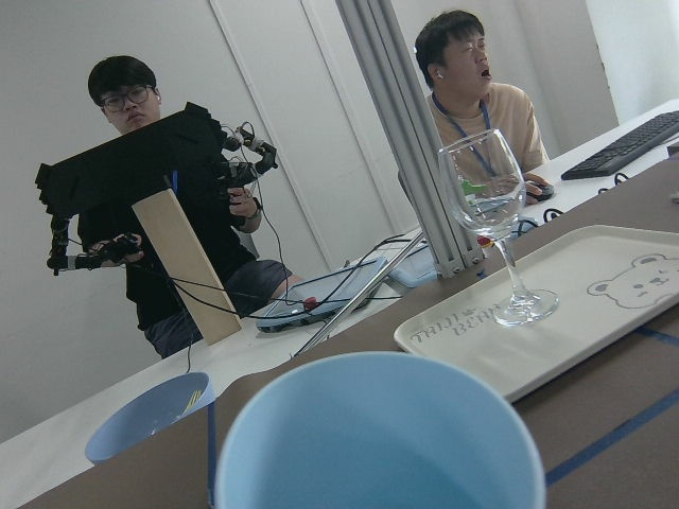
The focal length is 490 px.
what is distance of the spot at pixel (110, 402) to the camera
The camera is 46.0 in from the spot at pixel (110, 402).

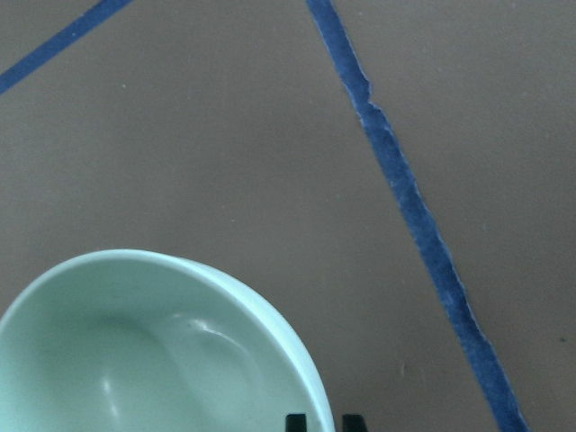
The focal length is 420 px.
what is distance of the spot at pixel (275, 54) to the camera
The camera is 6.9 in from the spot at pixel (275, 54).

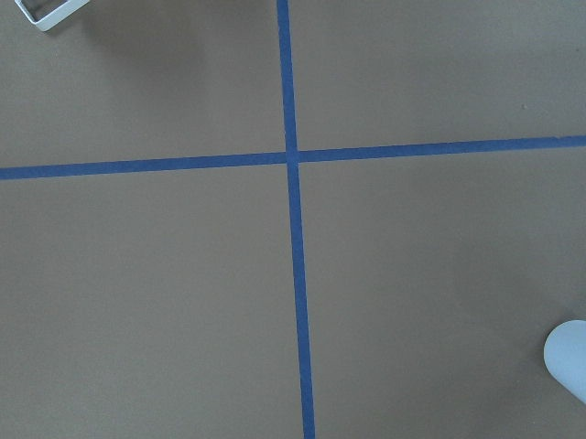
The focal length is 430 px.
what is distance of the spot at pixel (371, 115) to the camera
The camera is 14.5 in from the spot at pixel (371, 115).

